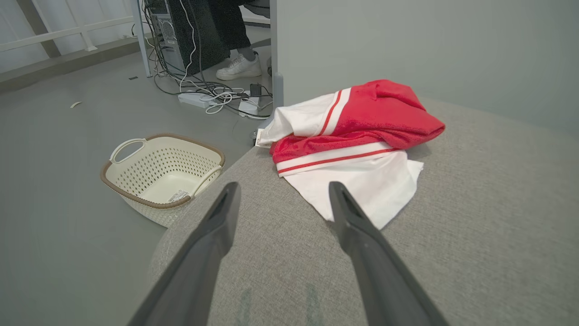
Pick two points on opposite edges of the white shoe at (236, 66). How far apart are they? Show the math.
Real size ~ 26.6 cm
Edge pixels: (219, 69), (259, 63)
Apparent size = sqrt((259 - 219)**2 + (69 - 63)**2) = 40 px
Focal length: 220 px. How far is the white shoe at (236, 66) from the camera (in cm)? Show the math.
Distance = focal length * real size / apparent size = 220 * 26.6 / 40 = 146.3 cm
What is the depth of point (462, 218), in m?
0.191
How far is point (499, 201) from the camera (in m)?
0.202
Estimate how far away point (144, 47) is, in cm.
130.7
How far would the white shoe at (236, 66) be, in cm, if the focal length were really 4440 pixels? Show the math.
Distance = focal length * real size / apparent size = 4440 * 26.6 / 40 = 2952.6 cm
